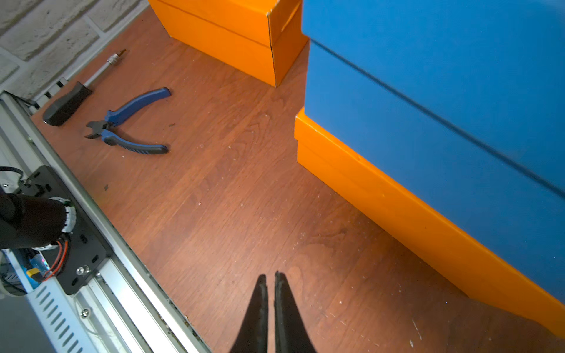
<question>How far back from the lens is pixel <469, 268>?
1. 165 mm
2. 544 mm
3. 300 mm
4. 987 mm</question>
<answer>1. 165 mm</answer>
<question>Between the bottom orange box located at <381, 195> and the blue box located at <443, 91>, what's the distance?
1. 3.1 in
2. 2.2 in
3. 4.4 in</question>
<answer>3. 4.4 in</answer>
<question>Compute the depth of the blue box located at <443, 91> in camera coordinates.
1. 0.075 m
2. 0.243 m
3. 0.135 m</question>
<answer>1. 0.075 m</answer>
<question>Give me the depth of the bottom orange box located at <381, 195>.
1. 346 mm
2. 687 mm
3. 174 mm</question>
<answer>3. 174 mm</answer>
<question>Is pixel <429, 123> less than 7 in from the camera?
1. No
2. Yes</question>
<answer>2. Yes</answer>
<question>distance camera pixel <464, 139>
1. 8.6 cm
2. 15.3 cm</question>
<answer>1. 8.6 cm</answer>
